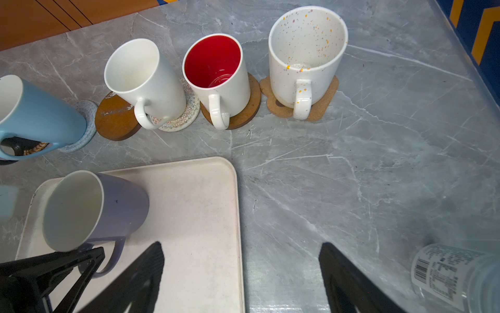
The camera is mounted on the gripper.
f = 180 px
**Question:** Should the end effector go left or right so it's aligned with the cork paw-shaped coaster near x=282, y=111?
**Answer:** right

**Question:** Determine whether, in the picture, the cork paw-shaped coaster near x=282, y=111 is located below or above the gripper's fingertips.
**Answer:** above

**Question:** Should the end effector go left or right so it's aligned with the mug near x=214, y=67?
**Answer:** left

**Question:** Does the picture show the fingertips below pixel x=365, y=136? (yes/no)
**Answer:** yes

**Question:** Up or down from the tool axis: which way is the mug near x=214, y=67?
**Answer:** up

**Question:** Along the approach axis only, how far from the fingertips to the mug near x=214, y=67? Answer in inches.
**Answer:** 10.0 inches

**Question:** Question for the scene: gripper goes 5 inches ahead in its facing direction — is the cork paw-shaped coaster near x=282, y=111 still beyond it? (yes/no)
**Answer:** yes

